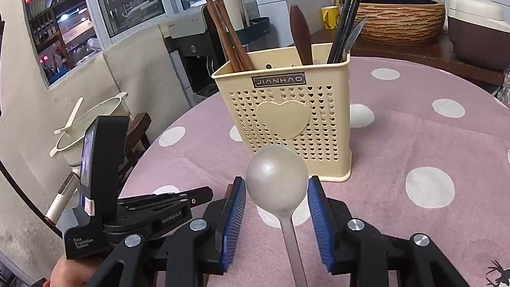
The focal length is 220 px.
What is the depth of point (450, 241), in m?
0.16
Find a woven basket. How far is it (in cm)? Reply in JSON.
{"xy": [399, 18], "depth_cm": 54.4}
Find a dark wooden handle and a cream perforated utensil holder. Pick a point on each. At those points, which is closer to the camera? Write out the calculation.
Dark wooden handle: at (301, 33), depth ≈ 17.7 cm
Cream perforated utensil holder: at (294, 113), depth ≈ 22.5 cm
Depths: 17.7 < 22.5
Closer to the camera: dark wooden handle
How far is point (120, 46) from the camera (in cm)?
76.4
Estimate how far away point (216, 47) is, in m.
0.79
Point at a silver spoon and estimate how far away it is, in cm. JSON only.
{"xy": [278, 182], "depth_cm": 12.3}
